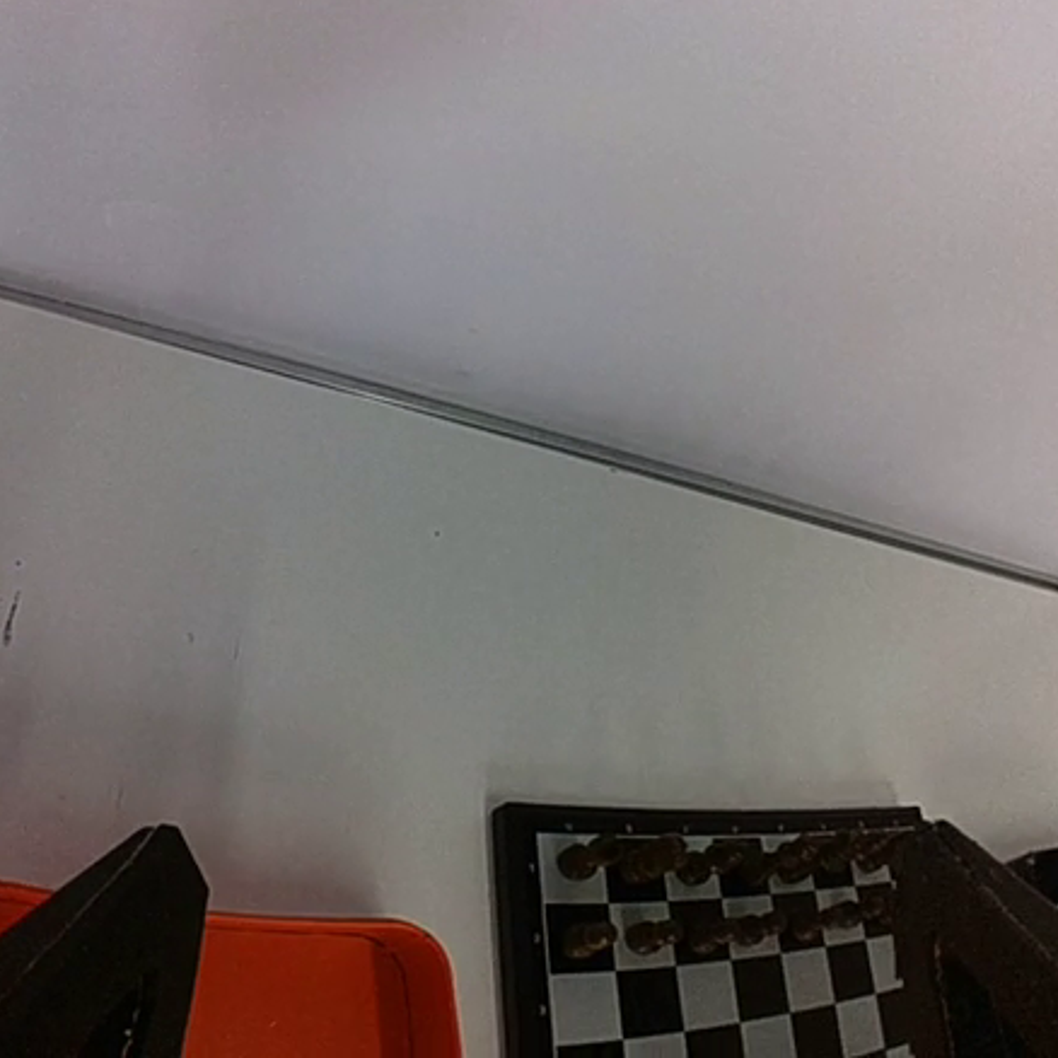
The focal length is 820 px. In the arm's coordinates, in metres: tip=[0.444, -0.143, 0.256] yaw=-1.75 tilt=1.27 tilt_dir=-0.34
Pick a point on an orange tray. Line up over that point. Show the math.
Orange tray: pixel (286, 986)
Spot straight below the gripper: (240, 1014)
Error right in the picture ≈ 0.016 m
Error up in the picture ≈ 0.015 m
Picture right, in the arm's axes = (cos(yaw), sin(yaw)) = (cos(-1.75), sin(-1.75)) = (-0.178, -0.984)
Picture up, in the arm's axes = (-sin(yaw), cos(yaw)) = (0.984, -0.178)
Move = error right × picture right + error up × picture up = 0.016 × (-0.178, -0.984) + 0.015 × (0.984, -0.178) = (0.012, -0.018) m
Target = tip + move = (0.444, -0.143) + (0.012, -0.018) = (0.456, -0.161) m
Distance to move = √(0.012² + (-0.018)²) = 0.022 m
Lined up already (within 0.02 m)? 0.022 ≥ 0.02, so no
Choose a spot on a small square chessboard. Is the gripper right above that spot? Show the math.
Small square chessboard: pixel (786, 996)
Spot straight below the gripper: (240, 1014)
Error right in the picture ≈ 0.249 m
Error up in the picture ≈ 0.024 m
Picture right, in the arm's axes = (cos(yaw), sin(yaw)) = (cos(-1.75), sin(-1.75)) = (-0.178, -0.984)
Picture up, in the arm's axes = (-sin(yaw), cos(yaw)) = (0.984, -0.178)
Move = error right × picture right + error up × picture up = 0.249 × (-0.178, -0.984) + 0.024 × (0.984, -0.178) = (-0.021, -0.249) m
Target = tip + move = (0.444, -0.143) + (-0.021, -0.249) = (0.423, -0.392) m
Distance to move = √((-0.021)² + (-0.249)²) = 0.250 m
Lined up (within 0.02 m)? 0.250 ≥ 0.02, so no
